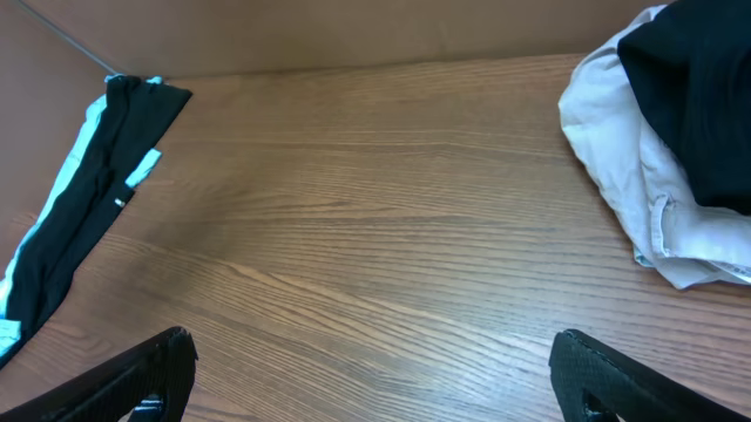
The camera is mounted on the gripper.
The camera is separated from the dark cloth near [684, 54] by 28.6 cm.
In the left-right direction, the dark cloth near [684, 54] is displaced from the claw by 23.5 cm to the right.
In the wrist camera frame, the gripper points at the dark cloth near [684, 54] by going up.
